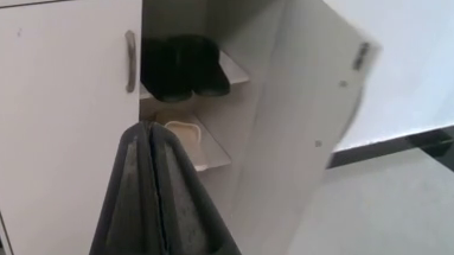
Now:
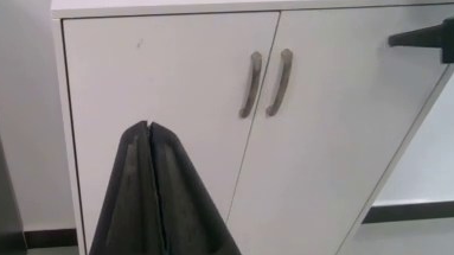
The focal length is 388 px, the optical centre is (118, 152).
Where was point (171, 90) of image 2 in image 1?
[57, 74]
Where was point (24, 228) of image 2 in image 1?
out of view
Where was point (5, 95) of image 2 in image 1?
out of view
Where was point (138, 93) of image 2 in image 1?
[26, 79]
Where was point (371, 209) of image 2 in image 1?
hidden
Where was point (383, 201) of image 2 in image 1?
hidden
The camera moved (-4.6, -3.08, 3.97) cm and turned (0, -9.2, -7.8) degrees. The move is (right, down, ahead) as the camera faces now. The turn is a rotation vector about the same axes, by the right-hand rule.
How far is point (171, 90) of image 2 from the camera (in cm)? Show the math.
Match in image 1: (57, 74)
Lens distortion: small
With the camera's turn undone = (57, 74) rotated by (0, 9.2, 7.8) degrees = (131, 72)
Parallax in x = 131 - 171 = -40 px
Pixels from centre = 131 - 118 = 13 px
Depth = (focal length * move right - pixels from centre * move ahead) / parallax = (388 * (-4.6) - 13 * 3.97) / (-40) = (-1784.8 - 51.61) / (-40) = -1836.41 / (-40) = 45.9 cm
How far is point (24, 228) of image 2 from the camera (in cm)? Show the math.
Match in image 1: out of view, so can't triangulate
Depth by eye: about 99.0 cm
